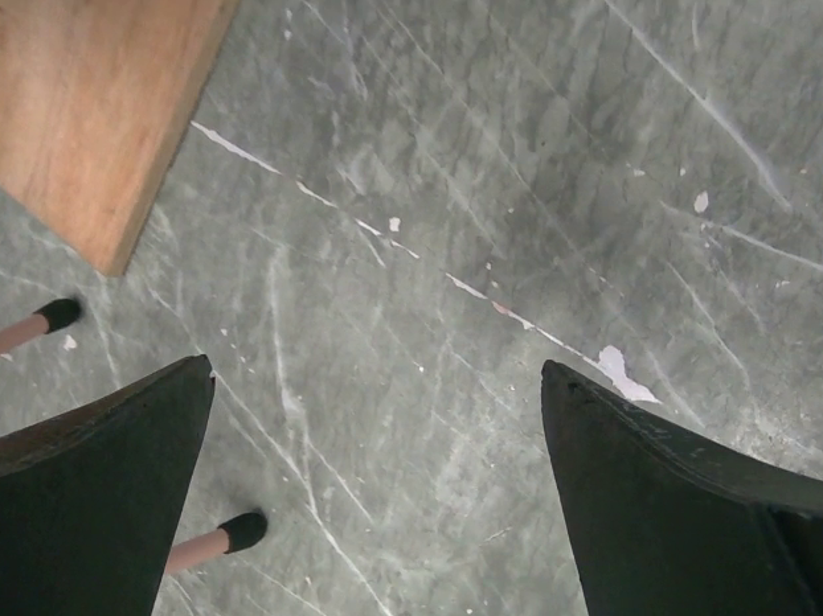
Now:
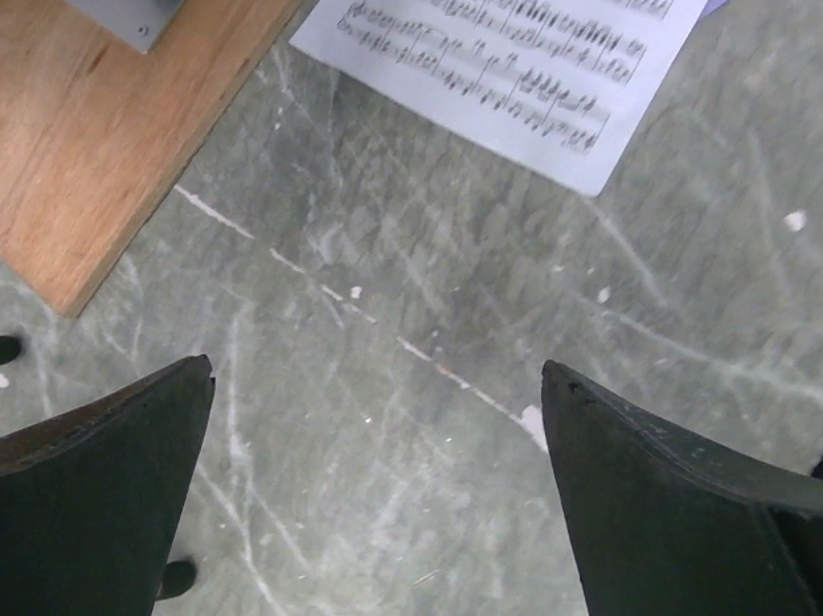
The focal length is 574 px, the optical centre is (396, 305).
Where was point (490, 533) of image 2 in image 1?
hidden
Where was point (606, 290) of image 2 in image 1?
[705, 195]
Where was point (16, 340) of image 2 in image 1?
[74, 302]
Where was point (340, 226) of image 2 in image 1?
[370, 147]
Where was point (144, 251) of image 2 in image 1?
[173, 199]
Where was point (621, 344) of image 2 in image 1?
[726, 264]
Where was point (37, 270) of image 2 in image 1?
[76, 231]
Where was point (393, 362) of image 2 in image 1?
[443, 303]
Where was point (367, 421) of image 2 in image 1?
[420, 369]
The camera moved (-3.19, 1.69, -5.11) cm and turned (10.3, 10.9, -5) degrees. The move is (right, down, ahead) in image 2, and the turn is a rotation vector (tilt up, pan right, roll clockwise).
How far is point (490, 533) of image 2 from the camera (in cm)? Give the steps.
Match in image 1: hidden, so can't triangulate
Estimated depth ≈ 31.7 cm
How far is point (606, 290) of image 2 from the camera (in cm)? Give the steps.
Match in image 1: (705, 195)
Lens distortion: small
Without the rotation = (705, 195) rotated by (-10.3, -10.9, 5) degrees = (576, 324)
Parallax in y = 324 − 290 = 34 px
Pixels from centre = 324 − 305 = 19 px
Depth = (focal length × move down − pixels from centre × move ahead) / parallax = (574 × 1.69 − 19 × (-5.11)) / 34 = (970.06 − (-97.09)) / 34 = 1067.15 / 34 = 31.4 cm
